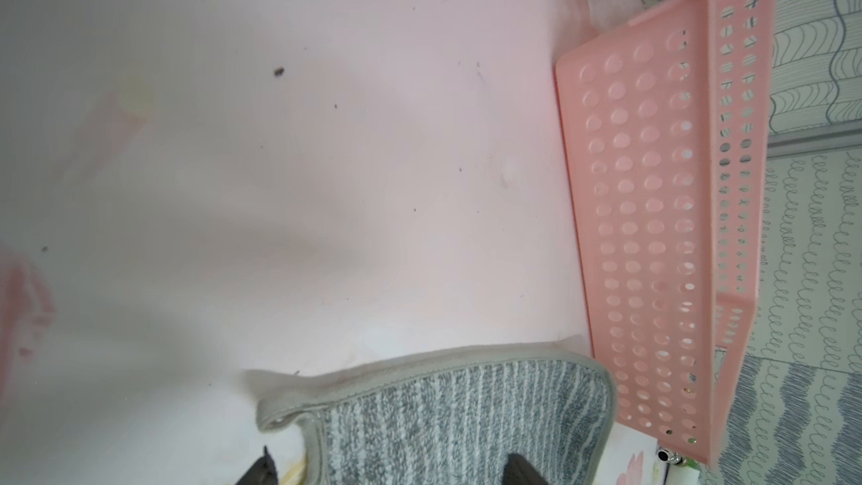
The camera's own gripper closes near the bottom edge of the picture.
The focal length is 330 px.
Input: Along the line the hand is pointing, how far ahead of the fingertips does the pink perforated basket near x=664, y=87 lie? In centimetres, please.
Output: 15.4 centimetres
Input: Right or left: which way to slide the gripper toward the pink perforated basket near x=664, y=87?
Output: Right
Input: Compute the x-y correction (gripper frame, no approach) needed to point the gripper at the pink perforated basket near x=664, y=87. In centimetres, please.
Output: Right 15.6 centimetres, up 9.6 centimetres
